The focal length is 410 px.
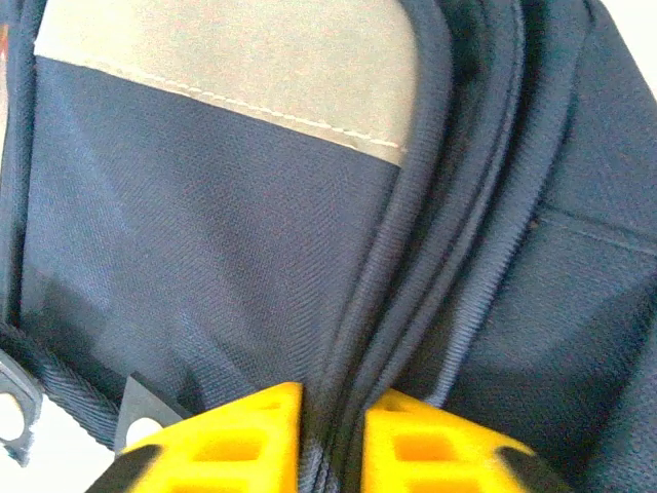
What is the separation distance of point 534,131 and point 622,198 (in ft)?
0.067

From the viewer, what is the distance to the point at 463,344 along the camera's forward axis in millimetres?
81

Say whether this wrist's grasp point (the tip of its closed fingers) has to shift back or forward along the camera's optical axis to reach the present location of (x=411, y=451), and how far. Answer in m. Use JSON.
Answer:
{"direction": "back", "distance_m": 0.022}

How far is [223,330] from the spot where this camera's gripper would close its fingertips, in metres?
0.039

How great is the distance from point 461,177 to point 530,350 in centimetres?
3.7

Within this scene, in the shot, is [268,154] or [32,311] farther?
[32,311]

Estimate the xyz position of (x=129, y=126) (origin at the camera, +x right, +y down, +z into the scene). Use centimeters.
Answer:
(-6.3, -3.9, 12.8)

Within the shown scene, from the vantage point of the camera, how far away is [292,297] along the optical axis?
0.329ft

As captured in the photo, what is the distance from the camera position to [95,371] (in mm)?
142

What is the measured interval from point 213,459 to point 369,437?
28 mm

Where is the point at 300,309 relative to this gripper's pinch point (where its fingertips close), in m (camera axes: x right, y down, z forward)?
(-0.007, -0.021, 0.005)

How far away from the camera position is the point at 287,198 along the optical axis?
10.0 cm

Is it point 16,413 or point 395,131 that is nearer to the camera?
point 395,131

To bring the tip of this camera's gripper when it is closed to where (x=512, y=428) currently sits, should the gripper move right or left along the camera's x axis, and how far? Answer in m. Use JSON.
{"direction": "right", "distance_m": 0.036}

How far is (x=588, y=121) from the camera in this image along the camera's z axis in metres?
0.078

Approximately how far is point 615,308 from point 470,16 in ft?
0.208

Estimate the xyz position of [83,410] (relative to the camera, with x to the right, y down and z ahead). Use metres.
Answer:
(-0.080, 0.053, 0.132)

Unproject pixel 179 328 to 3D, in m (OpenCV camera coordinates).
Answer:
(-0.045, 0.024, 0.122)

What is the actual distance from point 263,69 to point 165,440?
3.38 inches

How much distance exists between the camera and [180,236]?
11.9 centimetres

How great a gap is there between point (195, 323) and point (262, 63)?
74 mm

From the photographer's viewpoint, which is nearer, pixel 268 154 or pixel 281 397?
pixel 281 397

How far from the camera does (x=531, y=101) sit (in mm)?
78

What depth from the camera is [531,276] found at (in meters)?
0.081

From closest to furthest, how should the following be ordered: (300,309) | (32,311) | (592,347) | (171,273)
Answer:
(592,347) → (300,309) → (171,273) → (32,311)

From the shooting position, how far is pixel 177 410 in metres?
0.103

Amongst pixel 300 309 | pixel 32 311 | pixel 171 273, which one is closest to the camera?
pixel 300 309
